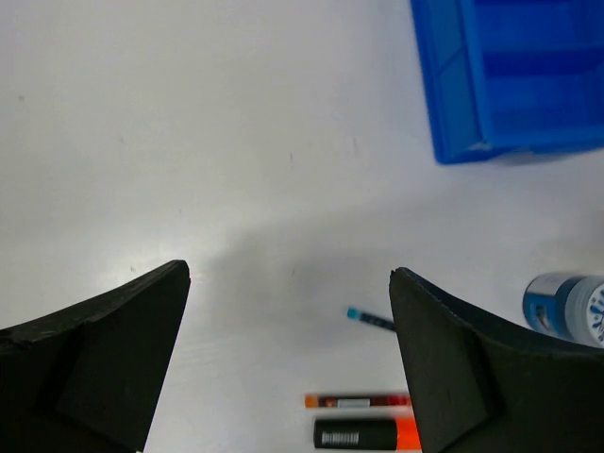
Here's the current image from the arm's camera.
1. How far does the camera sit from the tray near 515,75?
A) 15.2 inches B) 4.4 inches C) 8.2 inches D) 28.5 inches
A) 15.2 inches
2. i need the depth for the point at 149,285
A) 3.0 inches B) 4.5 inches
B) 4.5 inches
3. Where along the depth axis is the point at 175,191, counting from the camera?
A) 6.5 inches B) 3.3 inches C) 13.1 inches D) 1.6 inches
C) 13.1 inches
4. Could you work out the distance between the tray near 515,75 and the point at 175,191?
A) 26.9 inches B) 14.4 inches C) 7.7 inches D) 50.2 inches
B) 14.4 inches
